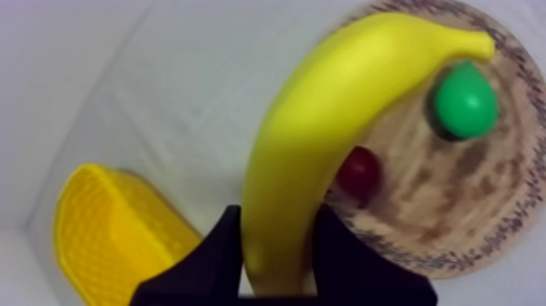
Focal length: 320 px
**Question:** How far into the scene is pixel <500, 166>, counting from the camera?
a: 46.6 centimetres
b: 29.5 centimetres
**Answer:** b

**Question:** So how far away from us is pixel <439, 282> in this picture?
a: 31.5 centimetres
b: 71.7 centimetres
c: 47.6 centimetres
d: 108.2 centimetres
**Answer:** a

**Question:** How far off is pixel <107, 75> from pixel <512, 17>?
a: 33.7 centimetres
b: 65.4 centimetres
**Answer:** b

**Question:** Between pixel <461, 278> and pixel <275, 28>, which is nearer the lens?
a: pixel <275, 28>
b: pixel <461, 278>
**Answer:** b

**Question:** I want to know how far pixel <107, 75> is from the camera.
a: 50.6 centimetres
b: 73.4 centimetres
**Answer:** a

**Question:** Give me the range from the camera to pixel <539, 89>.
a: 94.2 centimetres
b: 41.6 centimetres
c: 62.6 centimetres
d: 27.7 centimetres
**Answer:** d

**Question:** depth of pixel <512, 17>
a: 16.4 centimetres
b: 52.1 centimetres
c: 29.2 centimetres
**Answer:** c

